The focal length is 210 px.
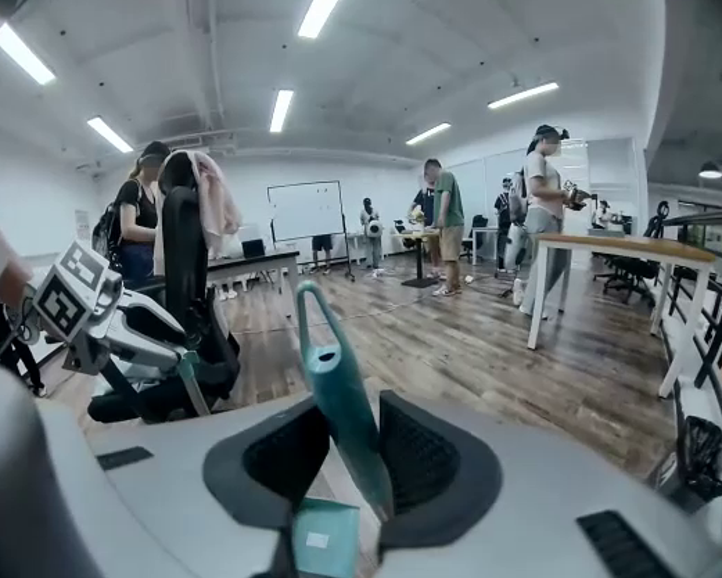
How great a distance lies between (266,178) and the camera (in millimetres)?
4163

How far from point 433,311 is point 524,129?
428.9cm

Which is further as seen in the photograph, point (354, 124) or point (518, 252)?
point (354, 124)

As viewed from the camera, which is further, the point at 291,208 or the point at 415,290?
the point at 291,208

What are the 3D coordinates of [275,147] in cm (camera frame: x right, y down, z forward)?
(-179.3, -297.7, 372.1)

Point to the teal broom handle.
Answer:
(334,404)

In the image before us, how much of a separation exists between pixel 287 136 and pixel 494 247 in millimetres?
5128

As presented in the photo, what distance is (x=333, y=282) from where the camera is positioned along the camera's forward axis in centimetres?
365.3

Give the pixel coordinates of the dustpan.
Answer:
(326, 542)

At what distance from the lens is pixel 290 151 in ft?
12.98

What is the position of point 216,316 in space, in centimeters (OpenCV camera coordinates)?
(-54.6, 10.5, 69.6)

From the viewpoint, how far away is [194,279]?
0.71 m

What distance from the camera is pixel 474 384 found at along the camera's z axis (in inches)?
38.86

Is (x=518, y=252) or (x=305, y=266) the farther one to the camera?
(x=305, y=266)

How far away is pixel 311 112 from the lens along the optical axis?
374.6 cm

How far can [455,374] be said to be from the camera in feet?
3.57

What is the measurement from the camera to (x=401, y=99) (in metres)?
3.56

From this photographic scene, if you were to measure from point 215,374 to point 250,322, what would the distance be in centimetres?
179.3

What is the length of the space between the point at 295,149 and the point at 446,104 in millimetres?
3488
